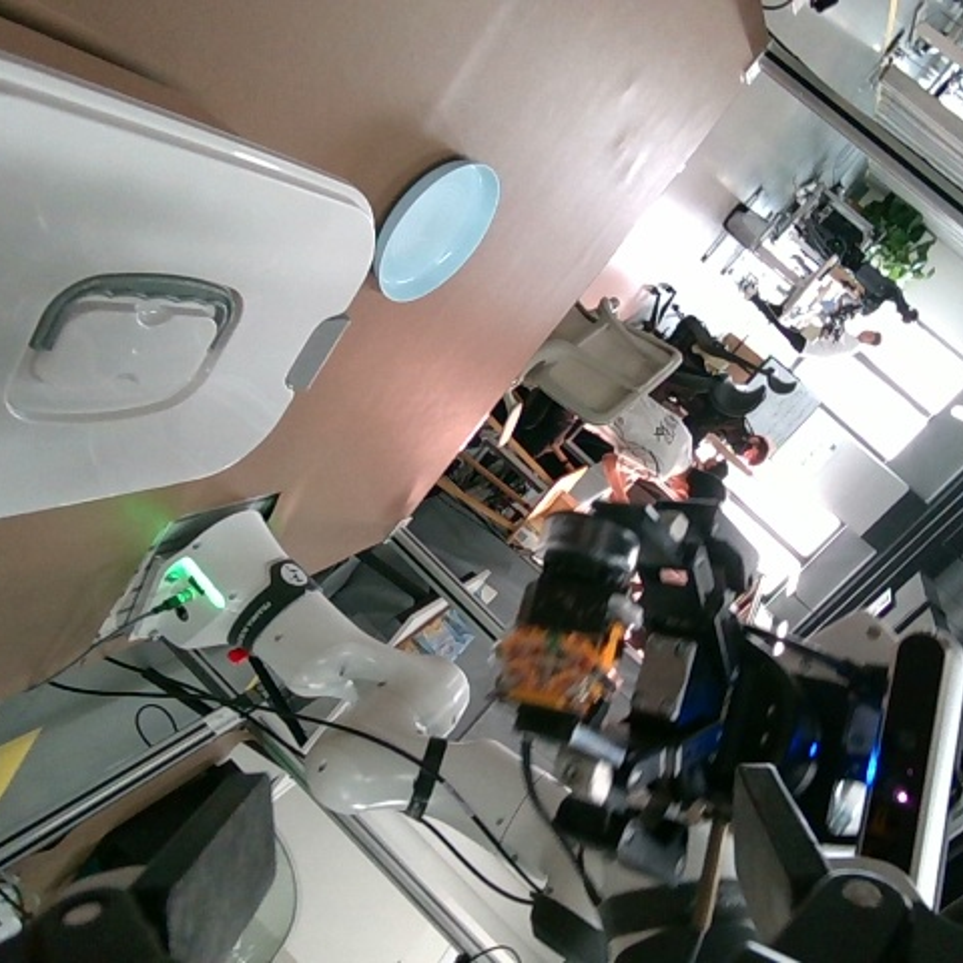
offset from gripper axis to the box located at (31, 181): Left by 19.3 centimeters, up by 16.9 centimeters
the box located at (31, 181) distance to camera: 29.7 centimeters
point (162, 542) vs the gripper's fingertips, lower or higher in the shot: Higher
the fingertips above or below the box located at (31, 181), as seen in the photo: Below
